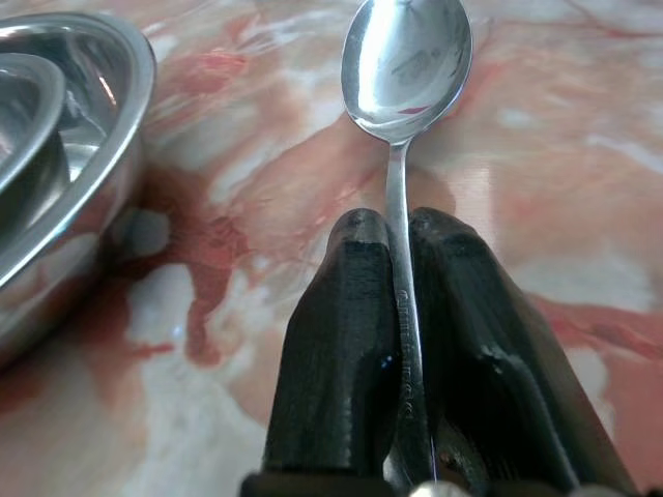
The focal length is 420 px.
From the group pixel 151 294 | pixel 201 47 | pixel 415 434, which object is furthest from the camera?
pixel 201 47

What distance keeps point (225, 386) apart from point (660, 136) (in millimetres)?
145

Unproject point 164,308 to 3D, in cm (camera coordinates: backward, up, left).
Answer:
(-11.9, -1.8, 4.8)

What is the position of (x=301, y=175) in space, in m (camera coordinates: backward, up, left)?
(-0.142, 0.023, 0.010)

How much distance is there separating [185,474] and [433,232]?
0.075m

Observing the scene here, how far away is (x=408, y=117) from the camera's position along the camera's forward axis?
13.4cm

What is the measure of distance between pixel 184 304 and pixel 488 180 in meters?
0.096

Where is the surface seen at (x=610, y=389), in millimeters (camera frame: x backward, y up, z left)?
(-86, -30, -57)

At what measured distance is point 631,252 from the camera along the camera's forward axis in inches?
4.09

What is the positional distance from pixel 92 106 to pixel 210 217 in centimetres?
7.9

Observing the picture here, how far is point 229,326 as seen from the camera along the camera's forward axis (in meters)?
0.112

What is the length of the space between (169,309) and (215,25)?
18.8 cm

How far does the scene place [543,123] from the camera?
138 mm

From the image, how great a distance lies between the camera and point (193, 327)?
0.114 m

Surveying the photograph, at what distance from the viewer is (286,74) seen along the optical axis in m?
0.188

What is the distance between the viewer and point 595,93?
0.471ft

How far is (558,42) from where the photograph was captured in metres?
0.165

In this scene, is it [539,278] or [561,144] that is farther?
[561,144]

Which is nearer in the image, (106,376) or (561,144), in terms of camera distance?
(106,376)

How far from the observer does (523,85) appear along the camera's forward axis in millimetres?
151

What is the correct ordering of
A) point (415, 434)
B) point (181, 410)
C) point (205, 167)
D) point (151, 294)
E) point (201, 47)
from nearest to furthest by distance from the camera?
point (415, 434), point (181, 410), point (151, 294), point (205, 167), point (201, 47)

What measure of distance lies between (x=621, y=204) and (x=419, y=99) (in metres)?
0.065
